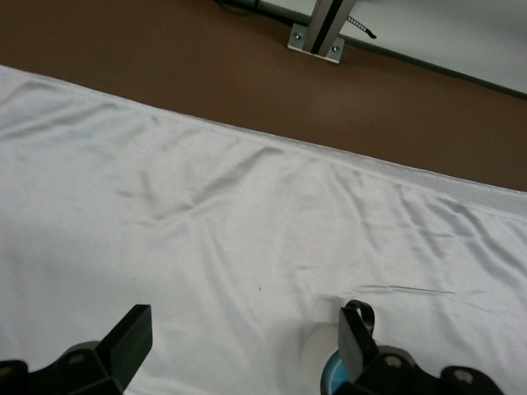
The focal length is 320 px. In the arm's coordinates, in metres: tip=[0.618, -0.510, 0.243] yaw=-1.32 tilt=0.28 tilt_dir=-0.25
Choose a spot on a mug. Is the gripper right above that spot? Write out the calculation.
Mug: at (334, 378)
Where the gripper would land: (232, 280)
Gap right in the picture ~ 0.097 m
Gap up in the picture ~ -0.089 m
Picture right, in the arm's axes = (cos(yaw), sin(yaw)) = (cos(-1.32), sin(-1.32)) = (0.248, -0.969)
Picture up, in the arm's axes = (-sin(yaw), cos(yaw)) = (0.969, 0.248)
Move = gap right * picture right + gap up * picture up = 0.097 * (0.248, -0.969) + (-0.089) * (0.969, 0.248) = (-0.062, -0.116) m
Goal = tip + move = (0.618, -0.510) + (-0.062, -0.116) = (0.556, -0.626) m
Distance to move = sqrt((-0.062)**2 + (-0.116)**2) = 0.132 m
Lined up (within 0.02 m)? 0.132 >= 0.02, so no
